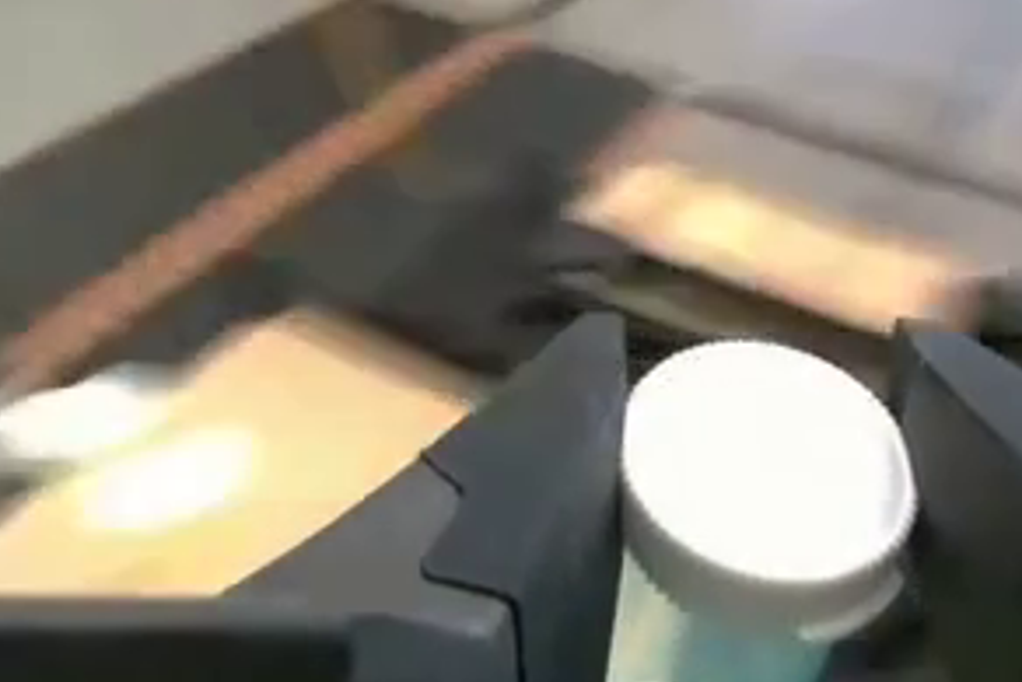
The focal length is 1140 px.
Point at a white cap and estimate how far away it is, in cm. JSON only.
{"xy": [764, 459], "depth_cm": 9.8}
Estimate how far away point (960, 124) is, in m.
2.58
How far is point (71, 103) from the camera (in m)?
2.37
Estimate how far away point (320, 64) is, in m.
2.58
